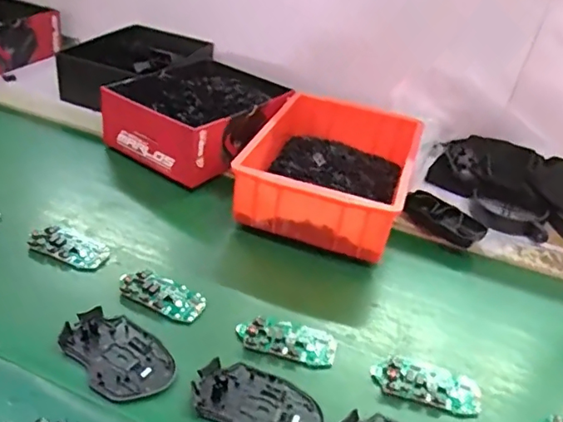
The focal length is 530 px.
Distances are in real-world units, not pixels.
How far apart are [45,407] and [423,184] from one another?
618 mm

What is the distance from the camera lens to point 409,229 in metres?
0.714

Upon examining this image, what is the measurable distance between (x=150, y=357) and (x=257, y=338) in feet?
0.343

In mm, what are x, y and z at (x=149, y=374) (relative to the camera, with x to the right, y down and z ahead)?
(-122, 151, 488)

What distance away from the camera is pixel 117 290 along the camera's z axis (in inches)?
22.07

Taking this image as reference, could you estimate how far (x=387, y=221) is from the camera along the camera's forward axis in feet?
2.080

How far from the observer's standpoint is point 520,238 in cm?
73.5

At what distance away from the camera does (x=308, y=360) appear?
0.526 m

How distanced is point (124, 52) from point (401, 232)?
562 mm

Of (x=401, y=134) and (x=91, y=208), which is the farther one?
(x=401, y=134)

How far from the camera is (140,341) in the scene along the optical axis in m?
0.517

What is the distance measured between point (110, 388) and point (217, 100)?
1.735 feet

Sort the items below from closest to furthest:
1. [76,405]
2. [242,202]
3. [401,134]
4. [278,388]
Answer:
[76,405] → [278,388] → [242,202] → [401,134]

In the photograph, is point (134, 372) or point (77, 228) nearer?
point (134, 372)

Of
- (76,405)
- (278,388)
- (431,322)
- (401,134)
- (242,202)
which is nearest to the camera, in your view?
(76,405)

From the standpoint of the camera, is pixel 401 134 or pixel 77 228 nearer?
pixel 77 228

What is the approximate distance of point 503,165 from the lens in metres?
0.836

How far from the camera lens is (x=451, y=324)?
610mm

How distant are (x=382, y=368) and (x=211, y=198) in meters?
0.335

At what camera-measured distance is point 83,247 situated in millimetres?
619

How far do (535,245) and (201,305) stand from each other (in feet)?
1.494

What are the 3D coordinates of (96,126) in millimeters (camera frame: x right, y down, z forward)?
(-300, -137, 852)

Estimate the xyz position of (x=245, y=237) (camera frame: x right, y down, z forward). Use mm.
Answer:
(-47, 34, 699)
